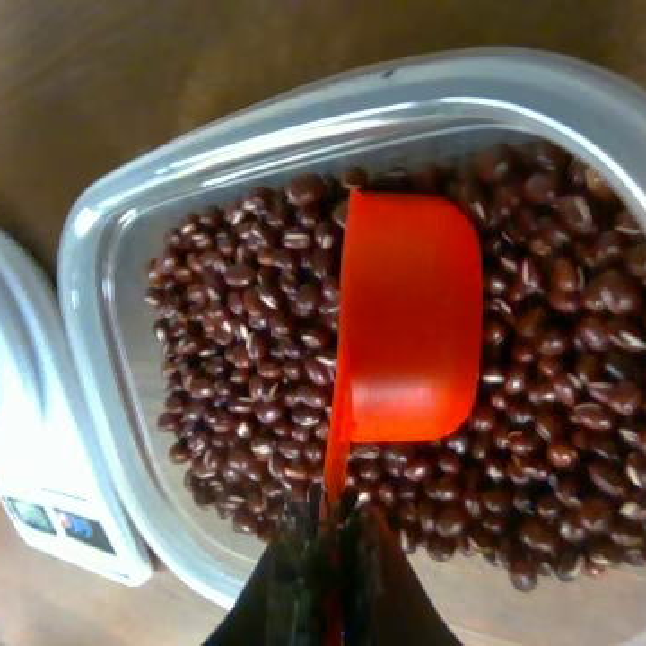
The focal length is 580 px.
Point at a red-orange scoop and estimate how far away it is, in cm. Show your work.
Position in the image: (411, 253)
Endpoints: (340, 346), (478, 357)
Size in pixels = sqrt((478 - 340)^2 + (357 - 346)^2) = 138 px
Actual size: about 2.6 cm
Depth = focal length * actual size / size in pixels = 580 * 2.6 / 138 = 10.9 cm
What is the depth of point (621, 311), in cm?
10.0
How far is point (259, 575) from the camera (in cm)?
6.9
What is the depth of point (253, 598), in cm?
6.3
